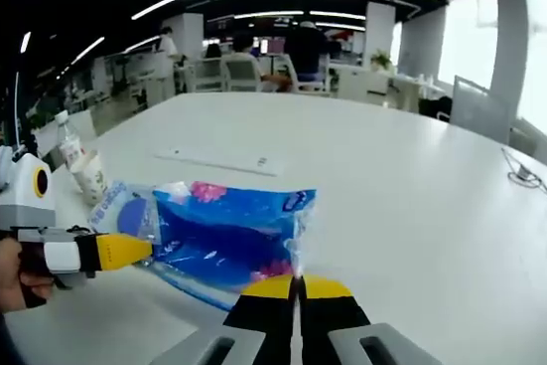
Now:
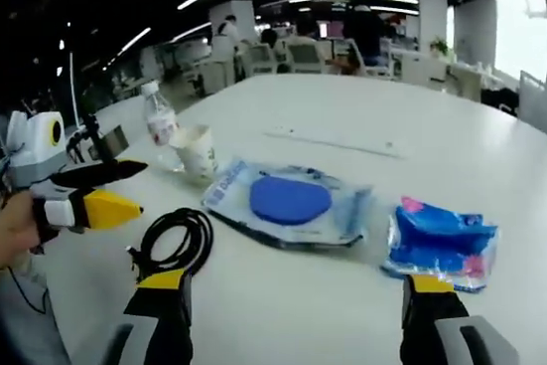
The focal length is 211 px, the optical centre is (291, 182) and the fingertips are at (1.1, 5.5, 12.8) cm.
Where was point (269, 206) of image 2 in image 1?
[129, 225]
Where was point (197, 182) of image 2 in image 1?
[90, 202]
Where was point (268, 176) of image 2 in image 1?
[139, 197]
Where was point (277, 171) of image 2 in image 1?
[147, 192]
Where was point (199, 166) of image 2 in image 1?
[90, 189]
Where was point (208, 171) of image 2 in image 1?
[98, 193]
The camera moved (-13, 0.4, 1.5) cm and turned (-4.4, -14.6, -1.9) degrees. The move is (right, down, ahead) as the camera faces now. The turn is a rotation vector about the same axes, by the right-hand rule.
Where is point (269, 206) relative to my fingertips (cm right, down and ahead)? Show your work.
Match in image 1: (129, 225)
Lens distortion: too large to triangulate
Depth ≈ 25.4 cm
Right of the camera = (x - centre x) · depth / focal length = (269 - 291) · 25.4 / 211 = -2.6 cm
Down from the camera = (y - centre y) · depth / focal length = (206 - 182) · 25.4 / 211 = 2.9 cm
Offset = (right, down, depth) - fingertips = (-2.6, 2.9, 25.4) - (1.1, 5.5, 12.8) = (-3.7, -2.6, 12.6) cm
Between the fingers? no
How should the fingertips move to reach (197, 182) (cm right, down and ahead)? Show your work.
Match in image 1: (90, 202)
Lens distortion: too large to triangulate
Depth ≈ 31.5 cm
Right of the camera ≈ -15.3 cm
Down from the camera ≈ 0.0 cm
Offset = (right, down, depth) - fingertips = (-15.3, 0.0, 31.5) - (1.1, 5.5, 12.8) = (-16.4, -5.5, 18.7) cm
Between the fingers? no
